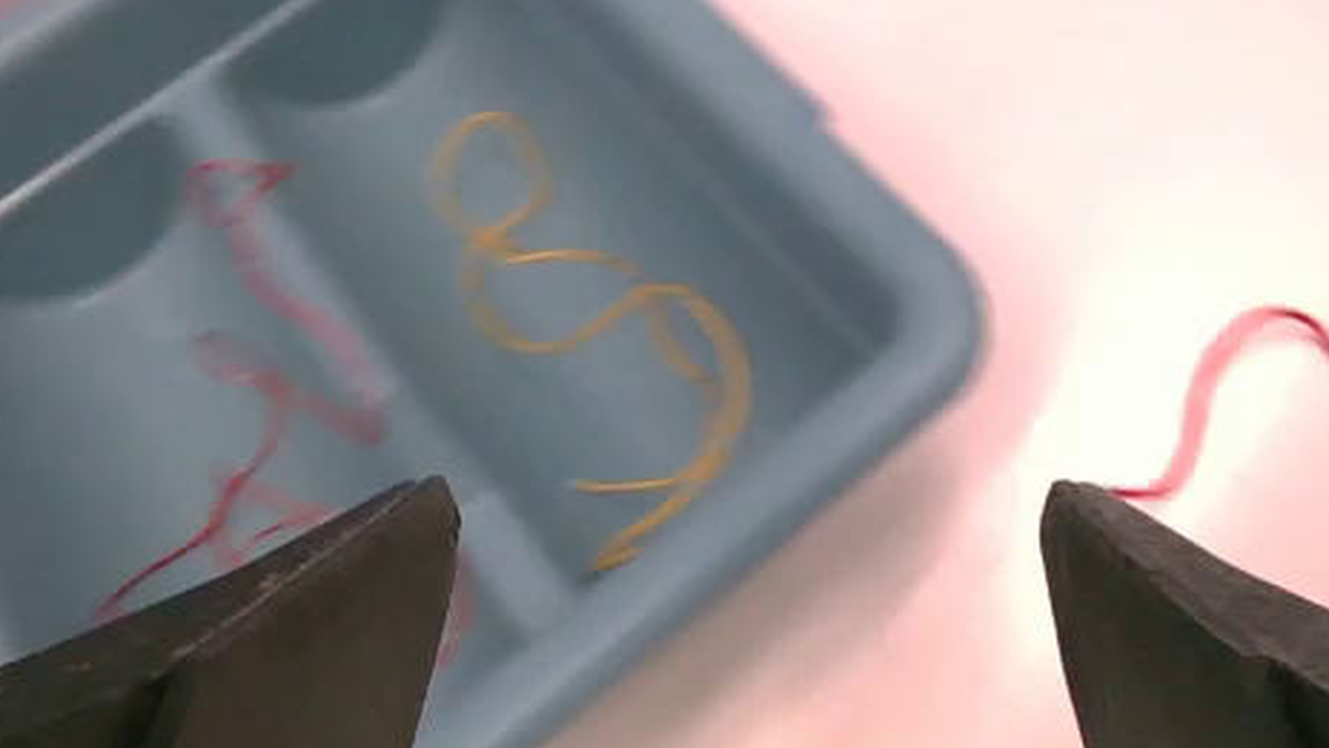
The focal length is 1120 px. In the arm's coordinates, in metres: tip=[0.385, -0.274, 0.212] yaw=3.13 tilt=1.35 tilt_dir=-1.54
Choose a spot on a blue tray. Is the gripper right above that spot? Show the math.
Blue tray: at (181, 247)
Spot straight below the gripper: (887, 729)
Error right in the image: about -0.250 m
Error up in the image: about 0.173 m
Image right, in the arm's axes = (cos(yaw), sin(yaw)) = (cos(3.13), sin(3.13)) = (-1.000, 0.012)
Image up, in the arm's axes = (-sin(yaw), cos(yaw)) = (-0.012, -1.000)
Move = error right * image right + error up * image up = -0.250 * (-1.000, 0.012) + 0.173 * (-0.012, -1.000) = (0.248, -0.176) m
New position = tip + move = (0.385, -0.274) + (0.248, -0.176) = (0.633, -0.450) m
Length of the move = sqrt(0.248^2 + (-0.176)^2) = 0.304 m
Lined up (within 0.02 m)? 0.304 >= 0.02, so no
